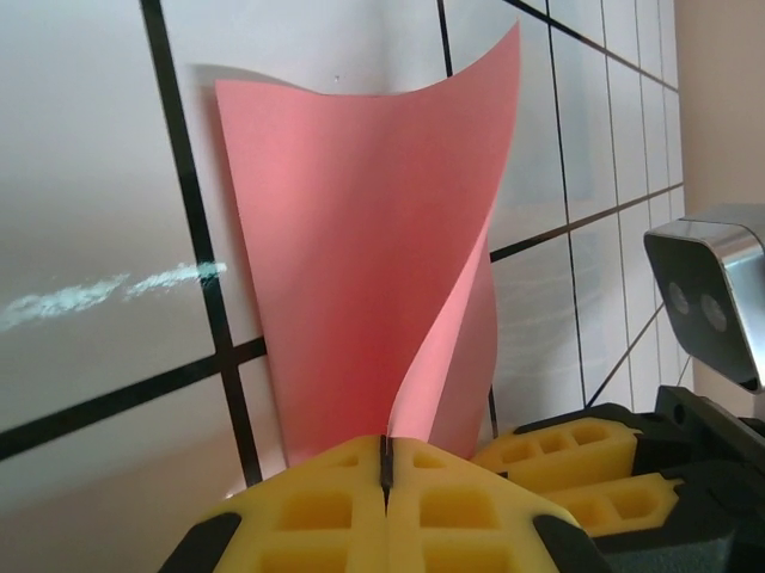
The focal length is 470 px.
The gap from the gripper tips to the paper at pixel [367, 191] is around 62 millimetres.
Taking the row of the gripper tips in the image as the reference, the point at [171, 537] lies below it.
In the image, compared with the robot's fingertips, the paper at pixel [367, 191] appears higher.
